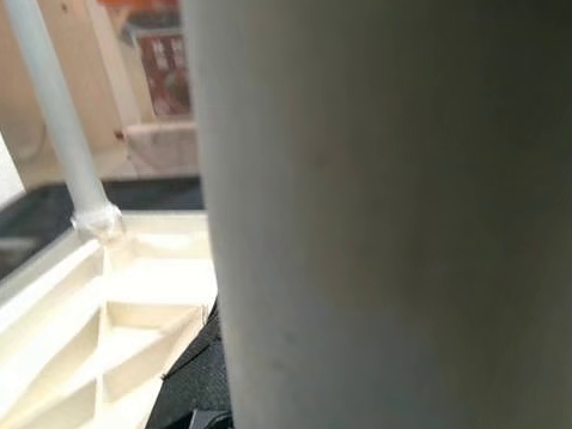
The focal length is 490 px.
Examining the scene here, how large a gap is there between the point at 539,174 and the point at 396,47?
1.7cm

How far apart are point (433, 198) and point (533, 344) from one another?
19 mm

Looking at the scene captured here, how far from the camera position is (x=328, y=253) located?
0.050 m

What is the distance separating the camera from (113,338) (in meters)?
0.409

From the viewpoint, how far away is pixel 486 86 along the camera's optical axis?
41mm

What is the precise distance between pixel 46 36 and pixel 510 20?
55.4 centimetres

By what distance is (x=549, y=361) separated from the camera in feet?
0.162

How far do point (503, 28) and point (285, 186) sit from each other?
24 mm

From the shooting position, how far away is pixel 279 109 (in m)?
0.047

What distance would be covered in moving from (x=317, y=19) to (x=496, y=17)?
0.049 feet

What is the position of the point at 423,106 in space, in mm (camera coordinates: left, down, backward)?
(-12, -10, -43)

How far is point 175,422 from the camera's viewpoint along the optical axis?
0.067 meters

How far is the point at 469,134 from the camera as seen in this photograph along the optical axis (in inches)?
1.67

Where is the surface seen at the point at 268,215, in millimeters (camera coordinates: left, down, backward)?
(2, 0, -52)

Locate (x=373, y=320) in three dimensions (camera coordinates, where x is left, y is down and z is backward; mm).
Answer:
(-9, 11, -51)

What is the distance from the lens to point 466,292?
1.87 inches

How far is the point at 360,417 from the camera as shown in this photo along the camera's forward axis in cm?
5.5
